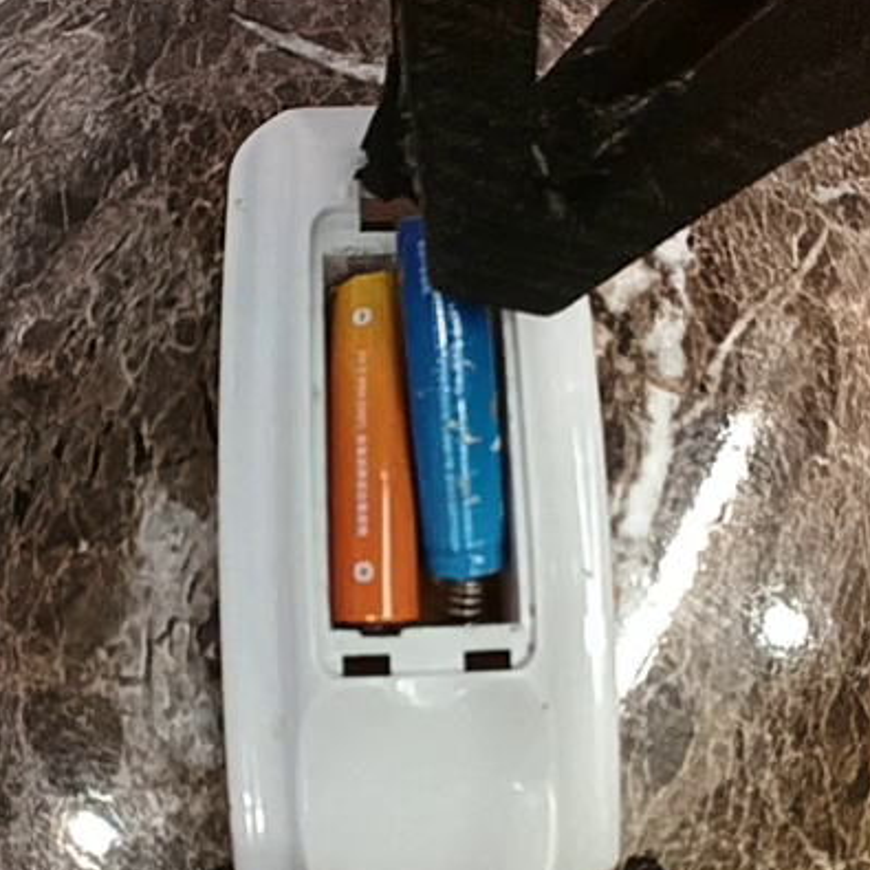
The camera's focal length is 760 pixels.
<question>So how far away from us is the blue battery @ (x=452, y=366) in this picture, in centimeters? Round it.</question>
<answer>The blue battery @ (x=452, y=366) sits about 9 cm away.</answer>
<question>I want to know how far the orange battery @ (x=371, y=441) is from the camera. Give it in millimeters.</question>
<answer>The camera is 87 mm from the orange battery @ (x=371, y=441).</answer>
